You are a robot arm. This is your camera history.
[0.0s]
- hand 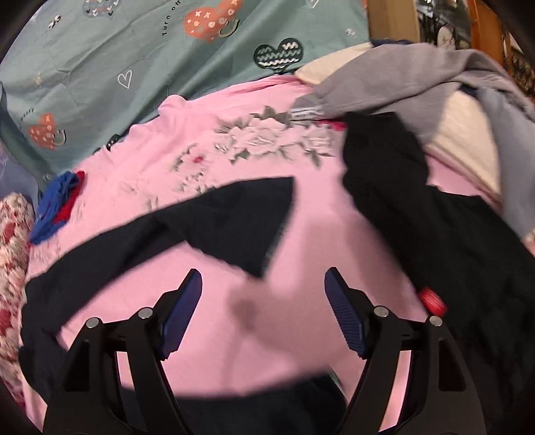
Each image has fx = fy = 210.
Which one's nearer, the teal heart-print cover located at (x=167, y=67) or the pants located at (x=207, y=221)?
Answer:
Looking at the teal heart-print cover located at (x=167, y=67) and the pants located at (x=207, y=221), what sits nearer the lens is the pants.
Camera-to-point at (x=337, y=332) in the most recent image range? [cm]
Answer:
The z-distance from the camera to the point at (x=337, y=332) in the most recent image is 14.1 cm.
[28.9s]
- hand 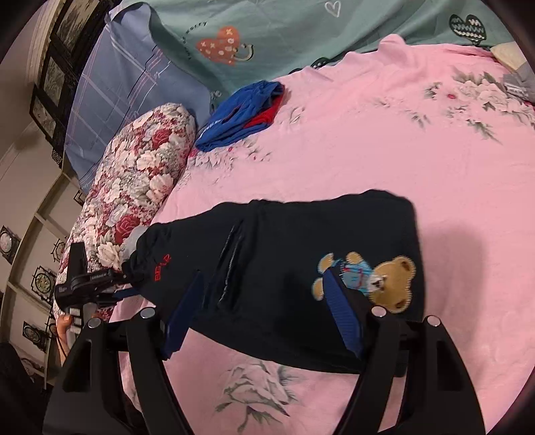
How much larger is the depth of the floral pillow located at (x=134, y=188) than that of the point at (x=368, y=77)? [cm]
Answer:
From the viewpoint, the floral pillow located at (x=134, y=188) is farther than the point at (x=368, y=77) by approximately 15.7 cm.
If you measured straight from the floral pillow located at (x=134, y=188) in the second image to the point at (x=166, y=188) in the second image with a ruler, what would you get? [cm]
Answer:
The floral pillow located at (x=134, y=188) in the second image and the point at (x=166, y=188) in the second image are 9.4 cm apart.
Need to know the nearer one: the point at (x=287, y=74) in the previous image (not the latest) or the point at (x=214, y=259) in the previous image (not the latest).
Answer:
Looking at the point at (x=287, y=74) in the previous image (not the latest) and the point at (x=214, y=259) in the previous image (not the latest), what sits nearer the lens is the point at (x=214, y=259) in the previous image (not the latest).
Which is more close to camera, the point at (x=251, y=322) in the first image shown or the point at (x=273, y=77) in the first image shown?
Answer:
In the depth comparison of the point at (x=251, y=322) in the first image shown and the point at (x=273, y=77) in the first image shown, the closer one is the point at (x=251, y=322) in the first image shown.
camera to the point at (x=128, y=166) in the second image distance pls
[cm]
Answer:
The point at (x=128, y=166) in the second image sits 49.9 cm from the camera.
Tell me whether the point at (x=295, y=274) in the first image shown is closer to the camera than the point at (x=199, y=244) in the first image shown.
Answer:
yes
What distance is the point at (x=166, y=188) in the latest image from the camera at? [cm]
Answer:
Along the camera's viewing axis, the point at (x=166, y=188) in the latest image is 51.2 cm out.
